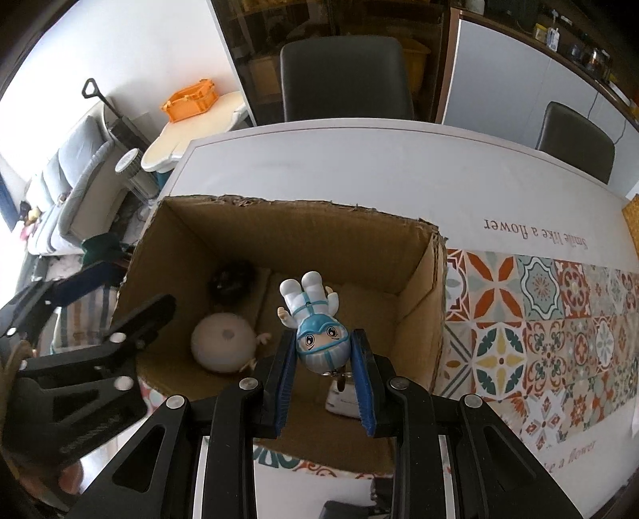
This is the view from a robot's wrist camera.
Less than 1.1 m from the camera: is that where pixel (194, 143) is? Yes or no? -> Yes.
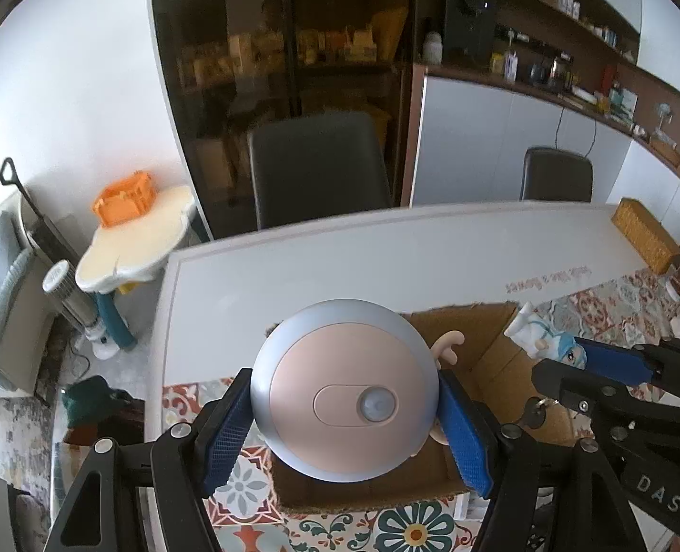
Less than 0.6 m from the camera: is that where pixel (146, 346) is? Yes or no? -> No.
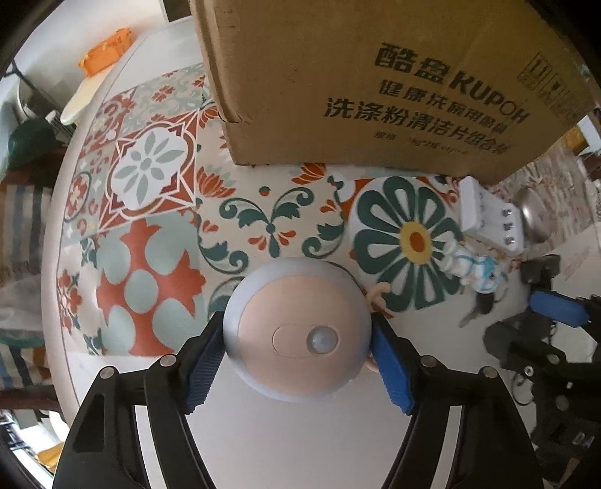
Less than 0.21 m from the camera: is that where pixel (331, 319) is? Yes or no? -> Yes.
